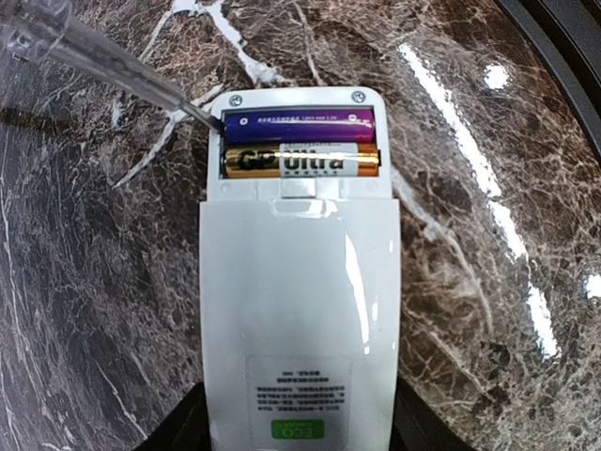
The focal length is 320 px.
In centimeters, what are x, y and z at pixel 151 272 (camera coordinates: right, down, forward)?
(-6.1, 2.0, 12.9)

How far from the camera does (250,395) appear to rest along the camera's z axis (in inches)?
3.13

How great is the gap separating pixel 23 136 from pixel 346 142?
24.6 cm

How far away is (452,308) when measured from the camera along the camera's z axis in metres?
0.09

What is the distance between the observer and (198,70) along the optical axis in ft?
0.40

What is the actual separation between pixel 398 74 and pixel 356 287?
71 mm

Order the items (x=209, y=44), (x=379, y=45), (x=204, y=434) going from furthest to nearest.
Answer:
(x=209, y=44) → (x=379, y=45) → (x=204, y=434)

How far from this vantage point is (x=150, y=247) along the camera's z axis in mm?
129

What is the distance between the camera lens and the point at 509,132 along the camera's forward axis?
0.275 ft

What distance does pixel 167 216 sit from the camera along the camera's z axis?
0.413 feet

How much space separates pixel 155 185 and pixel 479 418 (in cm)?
15.5

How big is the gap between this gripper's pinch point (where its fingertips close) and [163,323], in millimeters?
68

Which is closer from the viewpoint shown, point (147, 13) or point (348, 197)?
point (348, 197)

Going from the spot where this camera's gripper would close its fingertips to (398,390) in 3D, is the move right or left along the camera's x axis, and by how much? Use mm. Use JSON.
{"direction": "right", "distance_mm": 27}

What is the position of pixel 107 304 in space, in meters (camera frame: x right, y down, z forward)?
(-0.092, 0.039, 0.139)

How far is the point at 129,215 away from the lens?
13.4cm

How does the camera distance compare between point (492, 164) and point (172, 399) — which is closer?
point (492, 164)

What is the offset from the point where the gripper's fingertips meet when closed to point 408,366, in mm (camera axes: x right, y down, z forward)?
(35, -8, 1)

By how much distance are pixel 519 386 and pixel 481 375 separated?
0.64 inches

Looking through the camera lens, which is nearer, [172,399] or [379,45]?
[379,45]

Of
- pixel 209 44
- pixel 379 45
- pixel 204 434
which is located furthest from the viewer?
pixel 209 44

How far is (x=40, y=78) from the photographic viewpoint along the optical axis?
178 millimetres

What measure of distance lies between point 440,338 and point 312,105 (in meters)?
0.08

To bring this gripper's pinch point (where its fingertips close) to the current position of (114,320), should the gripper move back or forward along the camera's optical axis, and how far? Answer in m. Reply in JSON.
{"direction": "forward", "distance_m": 0.045}

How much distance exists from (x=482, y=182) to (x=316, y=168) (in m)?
0.05

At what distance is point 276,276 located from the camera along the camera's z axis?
8.2 cm

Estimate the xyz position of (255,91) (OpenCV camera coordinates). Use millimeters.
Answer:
(-11, -39, 88)
